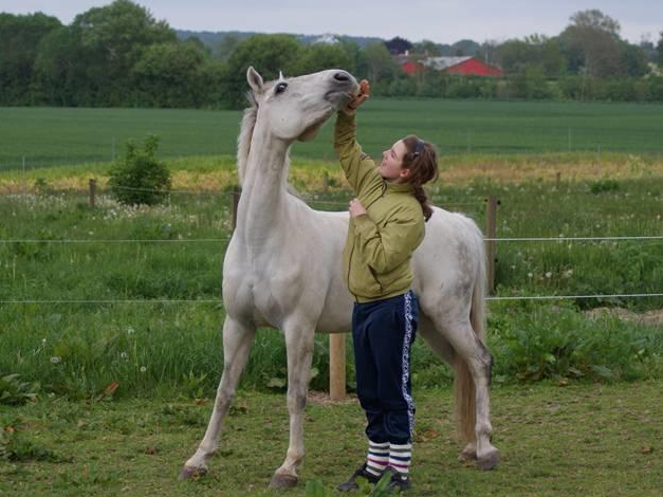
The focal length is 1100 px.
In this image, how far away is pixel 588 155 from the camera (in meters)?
34.6

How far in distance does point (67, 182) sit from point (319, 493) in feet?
73.6

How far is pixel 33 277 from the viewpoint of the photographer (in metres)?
11.6

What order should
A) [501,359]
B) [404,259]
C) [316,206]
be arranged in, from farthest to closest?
[316,206] → [501,359] → [404,259]

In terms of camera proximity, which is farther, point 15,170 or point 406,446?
point 15,170

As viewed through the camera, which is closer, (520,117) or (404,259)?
(404,259)

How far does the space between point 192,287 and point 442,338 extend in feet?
17.8

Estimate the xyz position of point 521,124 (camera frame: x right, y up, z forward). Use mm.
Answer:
(11143, 7275, 64455)

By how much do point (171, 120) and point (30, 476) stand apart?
6030cm

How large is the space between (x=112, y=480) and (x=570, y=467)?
253cm

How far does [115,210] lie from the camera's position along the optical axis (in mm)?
17476

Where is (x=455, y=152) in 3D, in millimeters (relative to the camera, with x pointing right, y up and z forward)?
(4790, 3705, 42594)

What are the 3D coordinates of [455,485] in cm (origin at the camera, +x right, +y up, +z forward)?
(66, -127, 590)

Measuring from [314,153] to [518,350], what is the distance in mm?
34793

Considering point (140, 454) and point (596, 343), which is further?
point (596, 343)

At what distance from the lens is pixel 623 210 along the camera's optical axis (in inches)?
726

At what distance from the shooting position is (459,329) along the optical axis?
20.8ft

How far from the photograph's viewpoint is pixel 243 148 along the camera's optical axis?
20.0 feet

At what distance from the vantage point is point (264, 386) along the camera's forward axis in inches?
322

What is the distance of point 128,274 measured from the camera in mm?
11865

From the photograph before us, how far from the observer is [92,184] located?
18.1m

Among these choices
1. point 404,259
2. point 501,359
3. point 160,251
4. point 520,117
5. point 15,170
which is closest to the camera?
point 404,259

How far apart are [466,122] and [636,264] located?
181 feet
